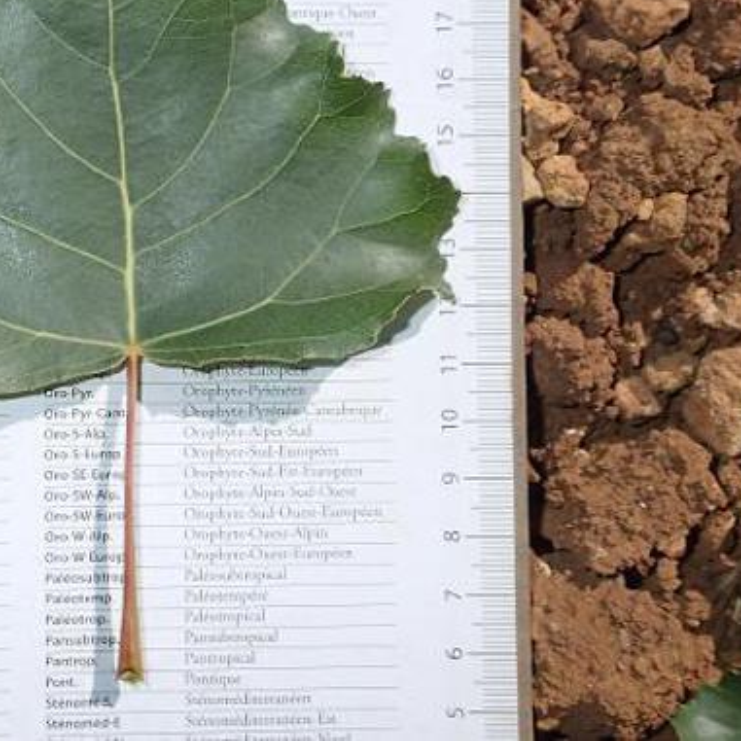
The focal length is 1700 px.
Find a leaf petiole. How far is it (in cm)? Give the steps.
Position in the image: (127, 574)
Edge pixels: (127, 679), (135, 349)
Size in the image = sqrt((135 - 127)^2 + (679 - 349)^2) = 330 px
Physical size ≈ 6.0 cm
Depth = focal length * physical size / size in the image = 1700 * 6.0 / 330 = 30.9 cm
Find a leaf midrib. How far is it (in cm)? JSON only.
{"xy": [119, 111], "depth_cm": 28.8}
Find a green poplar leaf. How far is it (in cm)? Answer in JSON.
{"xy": [109, 166], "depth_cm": 29.0}
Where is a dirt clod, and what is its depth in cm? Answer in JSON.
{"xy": [730, 397], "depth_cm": 30.5}
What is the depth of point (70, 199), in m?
0.29
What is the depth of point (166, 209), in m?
0.29
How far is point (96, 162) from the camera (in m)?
0.29
